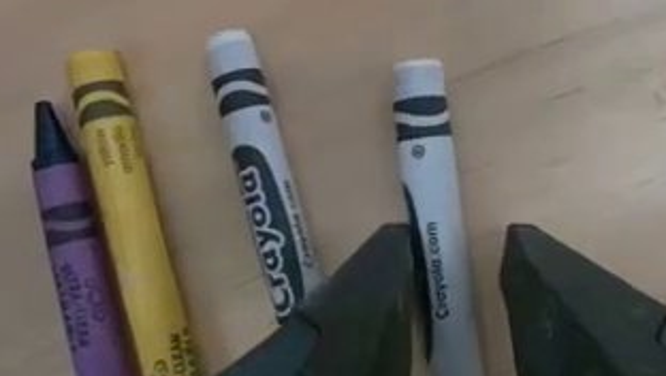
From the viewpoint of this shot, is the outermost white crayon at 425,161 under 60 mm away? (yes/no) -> No.
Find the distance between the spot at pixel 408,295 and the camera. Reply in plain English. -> Roughly 93 mm.
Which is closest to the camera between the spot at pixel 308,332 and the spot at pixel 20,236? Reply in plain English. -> The spot at pixel 308,332, by the look of it.
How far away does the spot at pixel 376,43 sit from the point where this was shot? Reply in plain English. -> The camera is 115 mm from the spot at pixel 376,43.
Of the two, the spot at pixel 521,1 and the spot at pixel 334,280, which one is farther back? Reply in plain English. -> My answer is the spot at pixel 521,1.
